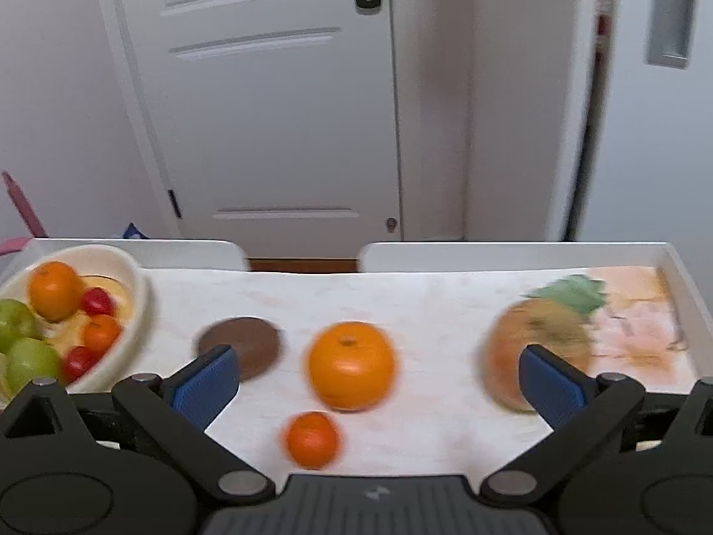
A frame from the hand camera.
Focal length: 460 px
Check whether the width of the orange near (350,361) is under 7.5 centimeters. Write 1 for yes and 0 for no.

1

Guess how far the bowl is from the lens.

The bowl appears at a camera distance of 40.4 centimeters.

